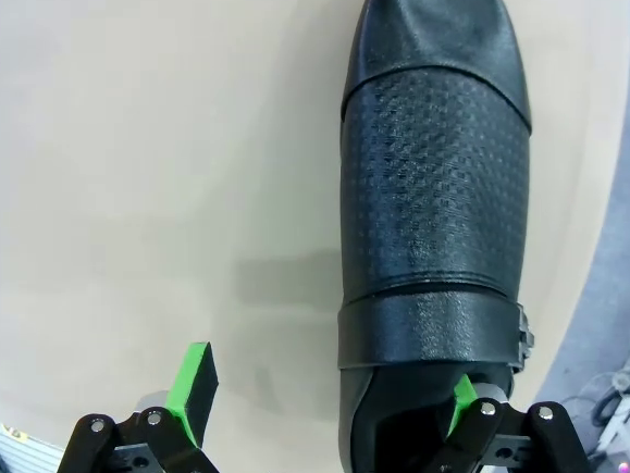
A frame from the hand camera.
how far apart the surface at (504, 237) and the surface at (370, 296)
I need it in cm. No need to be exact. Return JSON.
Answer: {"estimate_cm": 5}
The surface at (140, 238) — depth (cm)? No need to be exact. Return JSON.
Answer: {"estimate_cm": 20}
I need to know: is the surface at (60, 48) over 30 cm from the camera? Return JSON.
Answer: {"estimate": false}
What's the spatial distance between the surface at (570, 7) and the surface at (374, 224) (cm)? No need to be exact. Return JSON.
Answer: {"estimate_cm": 16}
